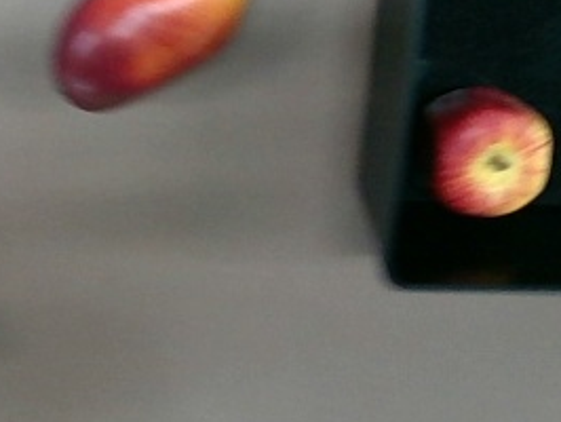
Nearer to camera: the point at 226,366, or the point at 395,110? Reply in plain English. The point at 395,110 is nearer.
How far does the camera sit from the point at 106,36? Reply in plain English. About 40.4 cm from the camera.
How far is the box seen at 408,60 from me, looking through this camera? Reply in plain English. About 39.4 cm.
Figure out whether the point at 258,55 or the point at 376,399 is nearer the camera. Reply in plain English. The point at 258,55 is in front.
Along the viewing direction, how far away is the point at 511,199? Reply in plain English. 46.4 cm, roughly.
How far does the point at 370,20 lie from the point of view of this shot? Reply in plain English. 48.1 cm or so.
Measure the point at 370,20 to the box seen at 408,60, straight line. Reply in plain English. Around 9.5 cm, point to point.
